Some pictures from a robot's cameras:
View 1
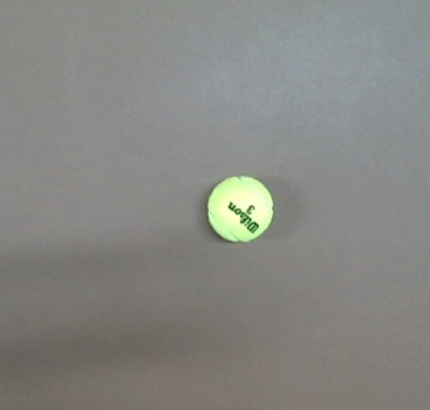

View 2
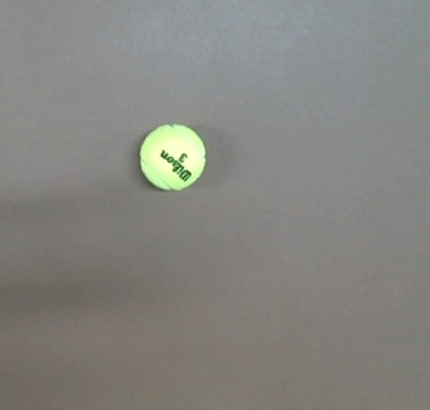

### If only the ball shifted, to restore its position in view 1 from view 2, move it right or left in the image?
Right.

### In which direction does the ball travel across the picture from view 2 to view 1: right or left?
Right.

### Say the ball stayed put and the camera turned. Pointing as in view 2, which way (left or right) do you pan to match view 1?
Left.

